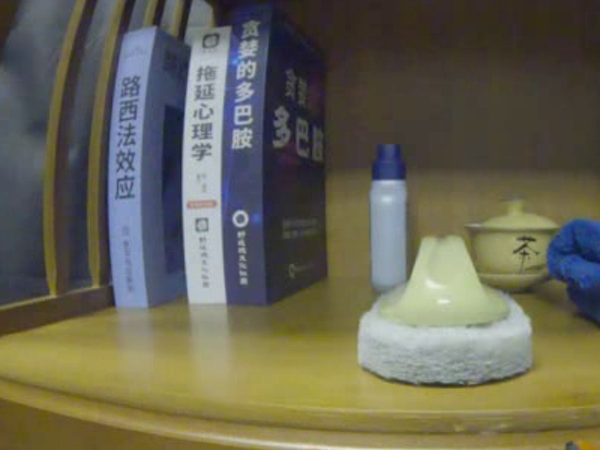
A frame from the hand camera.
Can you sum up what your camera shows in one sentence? A wooden shelf holds three upright books with Chinese titles, a small bottle with a blue cap, a lidded cup, a pale scrubber with a handle and something blue and fuzzy at the right edge.
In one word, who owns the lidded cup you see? Unknown
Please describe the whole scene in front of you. I'm looking into a wooden shelf space with three books standing upright on the left. Toward the right there is a pale scrubber with a yellowish handle in front, with a blue-capped bottle and a cream lidded cup behind it. A blue fuzzy item is partly visible at the right edge.
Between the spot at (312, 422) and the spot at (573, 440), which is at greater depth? spot at (312, 422)
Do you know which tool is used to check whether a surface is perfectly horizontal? A spirit level
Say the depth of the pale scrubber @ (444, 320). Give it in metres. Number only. 0.179
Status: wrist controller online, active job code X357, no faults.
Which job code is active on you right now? X357
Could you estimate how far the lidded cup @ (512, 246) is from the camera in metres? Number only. 0.349
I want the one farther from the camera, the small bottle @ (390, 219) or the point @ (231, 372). small bottle
